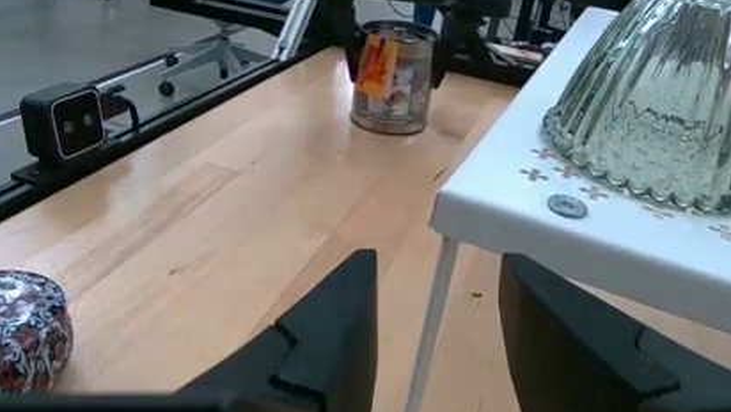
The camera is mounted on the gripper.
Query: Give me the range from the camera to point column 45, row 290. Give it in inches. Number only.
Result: 10.2
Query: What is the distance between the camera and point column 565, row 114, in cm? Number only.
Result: 17.2
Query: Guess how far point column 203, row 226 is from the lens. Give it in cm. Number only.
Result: 38.6
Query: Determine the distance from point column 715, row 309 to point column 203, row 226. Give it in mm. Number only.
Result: 320
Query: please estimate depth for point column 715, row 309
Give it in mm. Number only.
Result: 126
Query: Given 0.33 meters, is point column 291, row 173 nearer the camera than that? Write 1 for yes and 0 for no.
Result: 0
